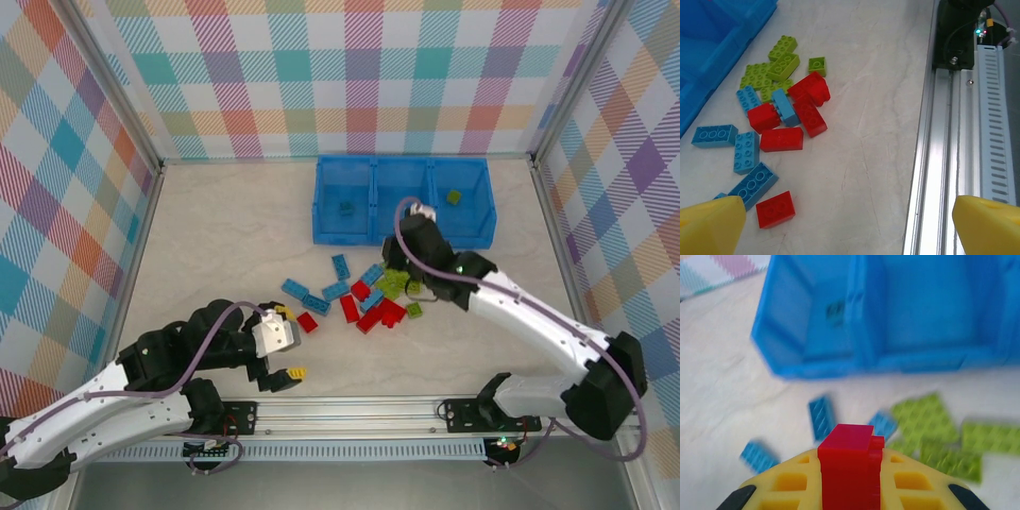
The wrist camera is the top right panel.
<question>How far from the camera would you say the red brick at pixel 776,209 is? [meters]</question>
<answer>0.271 m.</answer>
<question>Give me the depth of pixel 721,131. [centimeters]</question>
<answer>34.0 cm.</answer>
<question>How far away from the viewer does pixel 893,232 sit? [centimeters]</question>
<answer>26.4 cm.</answer>
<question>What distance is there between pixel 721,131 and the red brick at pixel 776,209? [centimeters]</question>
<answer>16.5 cm.</answer>
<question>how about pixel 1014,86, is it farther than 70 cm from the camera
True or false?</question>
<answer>False.</answer>
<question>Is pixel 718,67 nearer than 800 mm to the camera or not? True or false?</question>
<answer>True.</answer>
